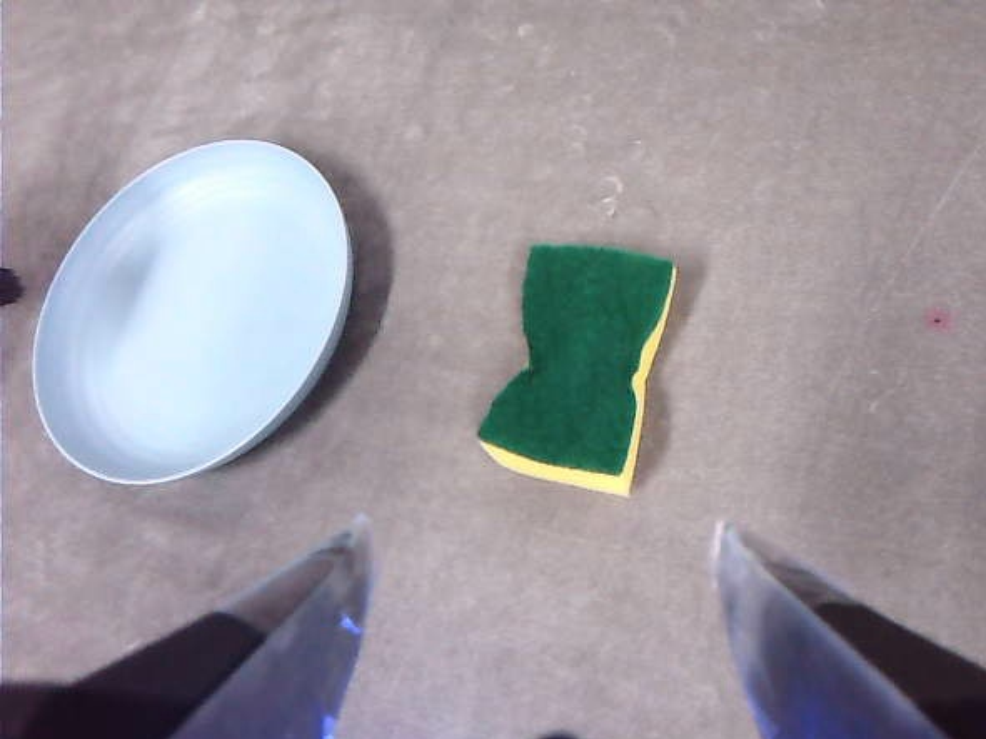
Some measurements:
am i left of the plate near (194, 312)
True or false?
False.
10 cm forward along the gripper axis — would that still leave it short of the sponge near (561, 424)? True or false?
True.
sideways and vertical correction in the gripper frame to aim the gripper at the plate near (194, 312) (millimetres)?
Left 197 mm; down 37 mm.
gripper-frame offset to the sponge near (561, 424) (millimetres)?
Right 6 mm; down 50 mm; forward 170 mm.
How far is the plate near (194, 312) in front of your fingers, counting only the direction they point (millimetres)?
Approx. 298 mm.
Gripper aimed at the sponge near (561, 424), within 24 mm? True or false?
False.
